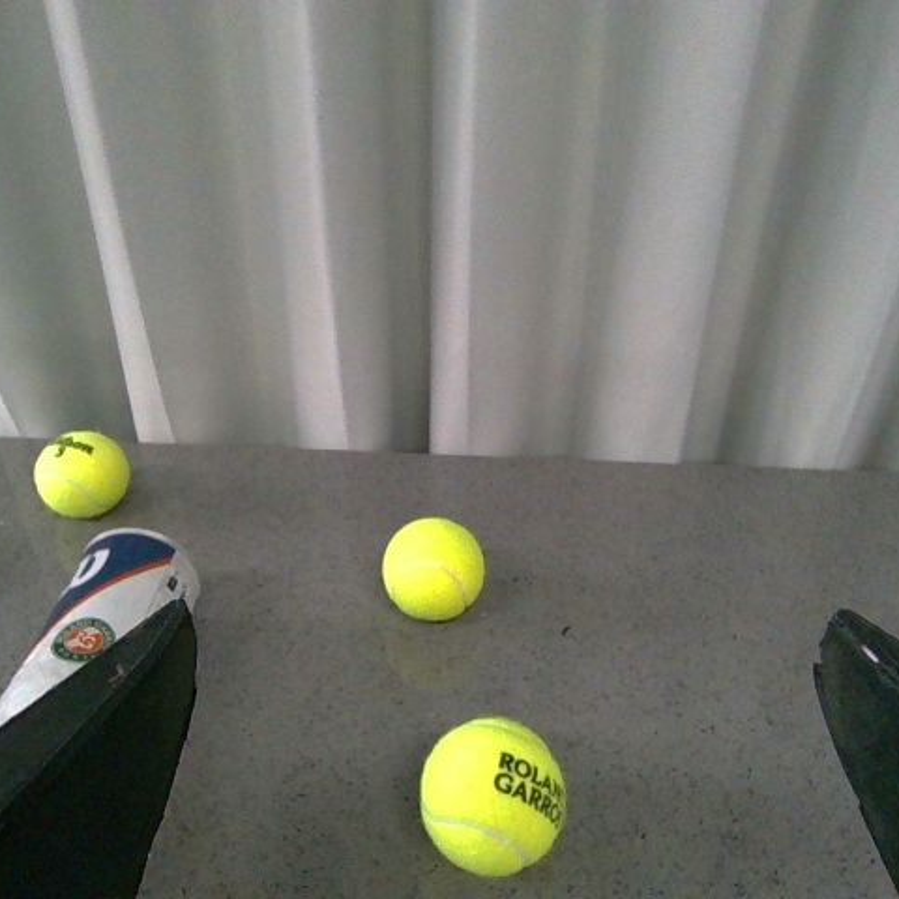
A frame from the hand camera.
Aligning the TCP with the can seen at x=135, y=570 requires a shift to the left.
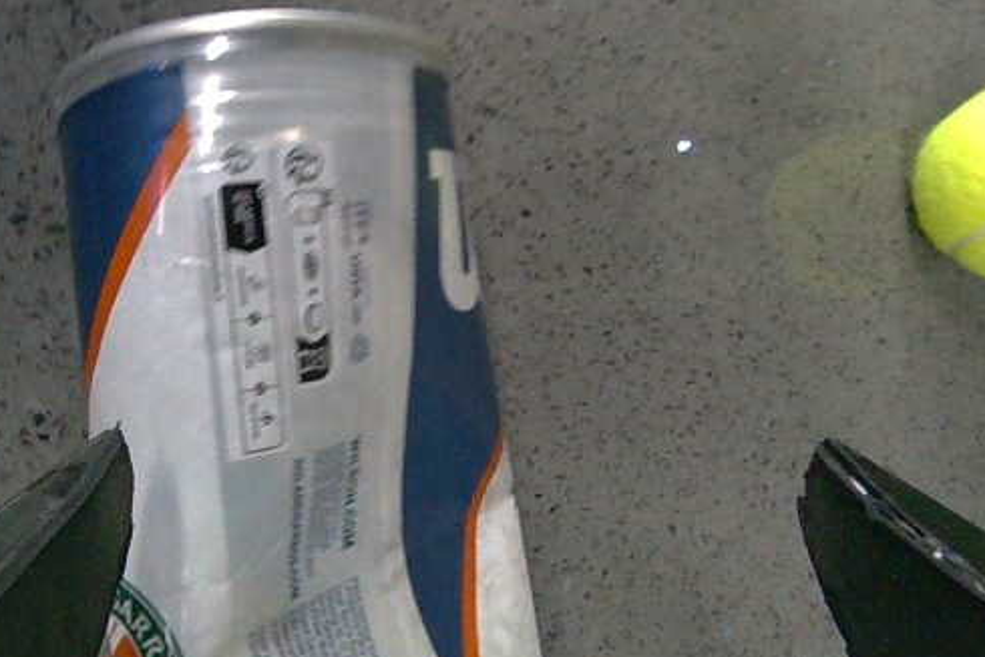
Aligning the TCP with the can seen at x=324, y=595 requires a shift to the left.
